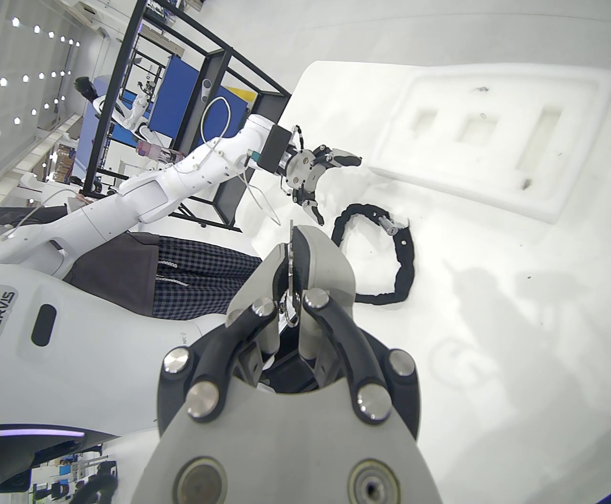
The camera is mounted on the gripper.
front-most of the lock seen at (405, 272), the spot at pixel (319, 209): lock seen at (405, 272)
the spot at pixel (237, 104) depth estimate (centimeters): 192.1
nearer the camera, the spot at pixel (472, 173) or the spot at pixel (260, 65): spot at pixel (472, 173)
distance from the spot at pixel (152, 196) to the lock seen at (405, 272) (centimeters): 54.6
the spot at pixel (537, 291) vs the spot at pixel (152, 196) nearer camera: spot at pixel (537, 291)
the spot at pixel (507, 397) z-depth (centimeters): 28.9
